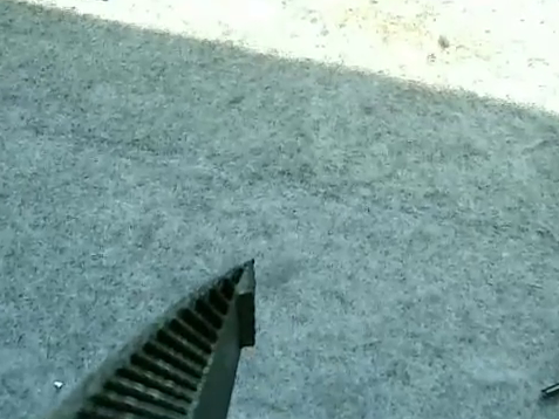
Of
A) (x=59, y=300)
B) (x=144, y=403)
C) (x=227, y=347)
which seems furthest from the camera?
(x=59, y=300)

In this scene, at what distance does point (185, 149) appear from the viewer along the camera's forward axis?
0.798ft

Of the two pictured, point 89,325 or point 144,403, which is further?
point 89,325

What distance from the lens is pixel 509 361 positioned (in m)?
0.198

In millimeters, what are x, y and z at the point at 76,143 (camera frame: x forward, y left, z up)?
(245, 93, 30)

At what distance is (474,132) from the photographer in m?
0.247

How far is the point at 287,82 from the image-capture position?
10.29 inches

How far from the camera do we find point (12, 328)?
0.205m

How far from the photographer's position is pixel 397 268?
0.706 ft

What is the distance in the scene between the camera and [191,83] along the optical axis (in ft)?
0.857

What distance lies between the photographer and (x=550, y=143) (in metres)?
0.244

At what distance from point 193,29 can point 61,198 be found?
0.113 metres

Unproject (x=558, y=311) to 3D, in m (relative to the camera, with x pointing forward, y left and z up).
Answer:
(0.207, -0.109, -0.040)

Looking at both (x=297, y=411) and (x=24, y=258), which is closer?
(x=297, y=411)

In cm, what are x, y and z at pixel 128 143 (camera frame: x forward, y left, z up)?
(24.5, 7.0, 3.1)

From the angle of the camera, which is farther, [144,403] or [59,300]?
[59,300]

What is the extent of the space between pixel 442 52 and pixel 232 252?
0.499ft

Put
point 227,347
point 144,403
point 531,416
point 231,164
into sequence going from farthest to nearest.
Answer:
point 231,164, point 531,416, point 227,347, point 144,403

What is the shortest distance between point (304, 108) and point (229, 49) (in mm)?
54

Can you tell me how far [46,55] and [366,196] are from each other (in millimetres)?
176

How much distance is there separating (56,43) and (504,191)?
23.0cm

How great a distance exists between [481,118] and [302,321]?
0.131m

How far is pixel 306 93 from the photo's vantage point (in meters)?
0.258
